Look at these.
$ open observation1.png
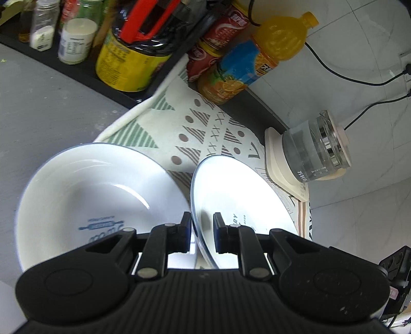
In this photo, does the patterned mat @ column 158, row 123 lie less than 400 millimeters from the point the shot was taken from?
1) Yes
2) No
1)
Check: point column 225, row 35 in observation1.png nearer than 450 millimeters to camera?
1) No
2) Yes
2)
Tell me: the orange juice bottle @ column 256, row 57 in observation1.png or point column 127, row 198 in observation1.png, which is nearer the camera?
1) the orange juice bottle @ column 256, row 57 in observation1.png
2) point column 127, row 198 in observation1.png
2)
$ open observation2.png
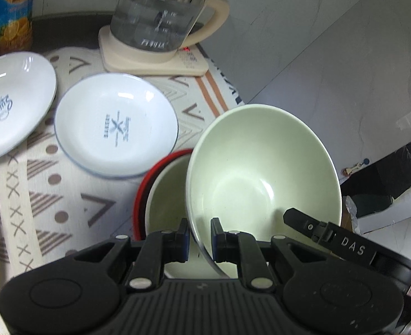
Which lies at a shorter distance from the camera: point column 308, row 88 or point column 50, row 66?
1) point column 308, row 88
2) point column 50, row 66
2)
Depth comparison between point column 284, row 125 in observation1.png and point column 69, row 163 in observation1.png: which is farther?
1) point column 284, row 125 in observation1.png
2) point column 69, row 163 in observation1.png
1)
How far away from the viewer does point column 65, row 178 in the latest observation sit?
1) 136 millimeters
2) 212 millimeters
2)
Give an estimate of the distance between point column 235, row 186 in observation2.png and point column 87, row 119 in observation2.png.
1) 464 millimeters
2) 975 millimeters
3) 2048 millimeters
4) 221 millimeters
4)
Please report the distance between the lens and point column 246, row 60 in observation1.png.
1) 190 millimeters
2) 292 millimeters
2)
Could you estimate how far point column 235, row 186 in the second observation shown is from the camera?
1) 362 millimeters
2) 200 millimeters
2)
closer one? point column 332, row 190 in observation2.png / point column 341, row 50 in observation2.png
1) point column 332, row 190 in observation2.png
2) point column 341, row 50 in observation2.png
1)
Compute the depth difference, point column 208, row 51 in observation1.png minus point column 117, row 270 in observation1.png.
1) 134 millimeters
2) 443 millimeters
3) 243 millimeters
3)
